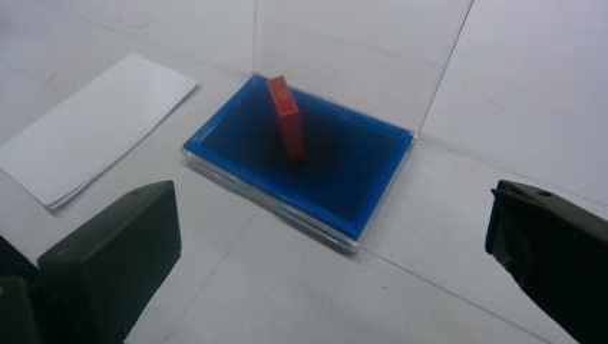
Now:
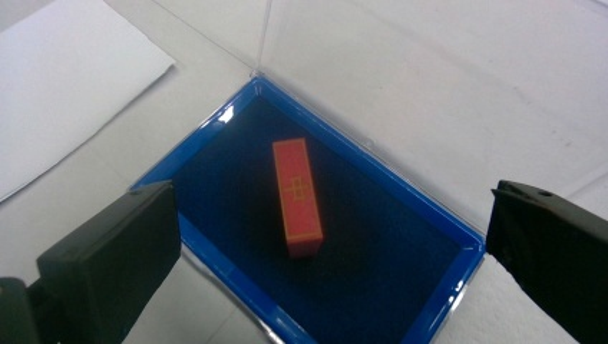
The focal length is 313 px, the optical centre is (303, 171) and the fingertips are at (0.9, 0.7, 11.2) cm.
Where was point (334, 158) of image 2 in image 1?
[310, 110]
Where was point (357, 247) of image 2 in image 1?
[331, 151]
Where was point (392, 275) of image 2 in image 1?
[355, 162]
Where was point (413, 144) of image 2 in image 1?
[362, 100]
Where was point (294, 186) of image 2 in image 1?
[281, 94]
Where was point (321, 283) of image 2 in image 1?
[312, 173]
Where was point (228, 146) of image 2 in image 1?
[242, 115]
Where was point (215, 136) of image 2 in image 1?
[233, 111]
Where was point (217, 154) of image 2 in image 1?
[235, 119]
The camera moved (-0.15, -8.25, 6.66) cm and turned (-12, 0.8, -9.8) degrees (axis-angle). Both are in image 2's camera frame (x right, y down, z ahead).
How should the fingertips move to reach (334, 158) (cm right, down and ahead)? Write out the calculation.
In image 1: (310, 110)
Lens distortion: small
Without the rotation = (310, 110) rotated by (12, -0.8, 9.8) degrees = (323, 40)
Parallax in y = 40 - 158 = -118 px
Pixels from centre = 40 - 171 = -131 px
Depth = (focal length × move down - pixels from centre × move ahead) / parallax = (313 × (-8.25) - (-131) × 6.66) / (-118) = (-2582.25 - (-872.46)) / (-118) = -1709.79 / (-118) = 14.5 cm
Right of the camera = (x - centre x) × depth / focal length = (334 - 303) × 14.5 / 313 = 1.4 cm
Down from the camera = (y - centre y) × depth / focal length = (158 - 171) × 14.5 / 313 = -0.6 cm
From the fingertips = (right, down, depth) - fingertips = (1.4, -0.6, 14.5) - (0.9, 0.7, 11.2) = (0.5, -1.3, 3.3) cm
Between the fingers? no
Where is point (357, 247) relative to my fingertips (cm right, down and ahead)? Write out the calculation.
In image 1: (331, 151)
Lens distortion: small
Without the rotation = (331, 151) rotated by (12, -0.8, 9.8) degrees = (336, 89)
Parallax in y = 89 - 247 = -158 px
Pixels from centre = 89 - 171 = -82 px
Depth = (focal length × move down - pixels from centre × move ahead) / parallax = (313 × (-8.25) - (-82) × 6.66) / (-158) = (-2582.25 - (-546.12)) / (-158) = -2036.13 / (-158) = 12.9 cm
Right of the camera = (x - centre x) × depth / focal length = (357 - 303) × 12.9 / 313 = 2.2 cm
Down from the camera = (y - centre y) × depth / focal length = (247 - 171) × 12.9 / 313 = 3.1 cm
From the fingertips = (right, down, depth) - fingertips = (2.2, 3.1, 12.9) - (0.9, 0.7, 11.2) = (1.3, 2.4, 1.7) cm
Between the fingers? no
